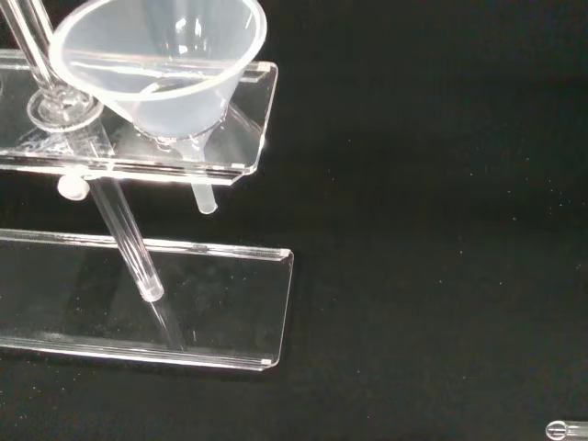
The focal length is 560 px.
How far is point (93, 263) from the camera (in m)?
0.429
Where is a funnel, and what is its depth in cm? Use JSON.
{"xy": [163, 62], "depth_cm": 27.2}
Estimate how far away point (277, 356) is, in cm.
37.5
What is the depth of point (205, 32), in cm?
25.6
